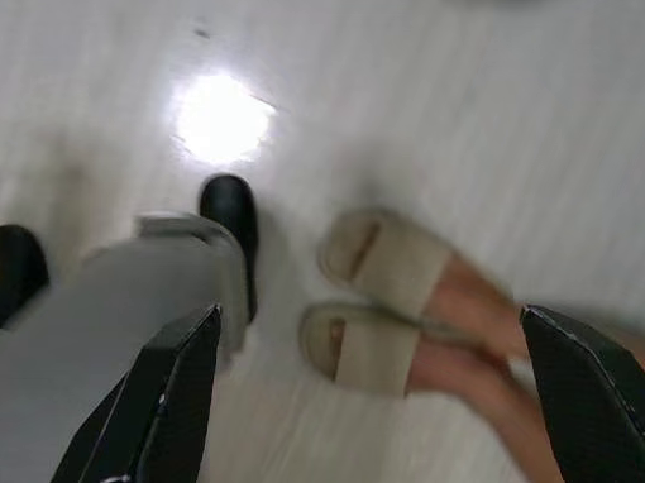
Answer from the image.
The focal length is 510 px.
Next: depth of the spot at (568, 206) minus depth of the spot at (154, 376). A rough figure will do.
About 55 centimeters further away.
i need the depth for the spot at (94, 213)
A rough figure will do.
60 centimeters or so.
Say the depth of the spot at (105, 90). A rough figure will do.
Roughly 58 centimeters.
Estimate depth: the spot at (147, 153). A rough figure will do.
I'd estimate 59 centimeters.
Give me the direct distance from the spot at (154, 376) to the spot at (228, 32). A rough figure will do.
Estimated: 56 centimeters.
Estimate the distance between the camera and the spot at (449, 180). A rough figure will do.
Approximately 61 centimeters.
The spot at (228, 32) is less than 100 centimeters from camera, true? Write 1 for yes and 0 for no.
1
